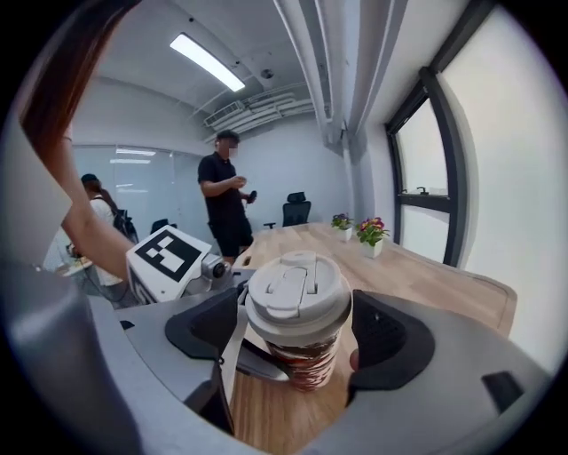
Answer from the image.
Determine the distance from the spot at column 353, row 141 to the spot at column 264, row 118. Answer in a sentence. Answer: The actual distance between the spot at column 353, row 141 and the spot at column 264, row 118 is close to 6.0 ft.
how far is it the spot at column 194, row 194 to the spot at column 287, row 131
Answer in a sentence. Answer: The direct distance between the spot at column 194, row 194 and the spot at column 287, row 131 works out to 8.2 ft.
I need to know if the spot at column 264, row 118 is closer than 3 ft to the camera. Answer: no
Judging from the image, how far is the spot at column 320, row 155 from the spot at column 278, row 163? Answer in a sentence. Answer: The estimated distance from the spot at column 278, row 163 to the spot at column 320, row 155 is 3.0 ft.
Which object lies further away from the lens, the spot at column 193, row 164 or the spot at column 353, row 141? Answer in a sentence. Answer: Of the spot at column 193, row 164 and the spot at column 353, row 141, the one with the larger depth is the spot at column 193, row 164.
Estimate the distance from the camera to the spot at column 287, row 131. Answer in a sentence. Answer: The z-distance from the camera to the spot at column 287, row 131 is 8.4 ft.
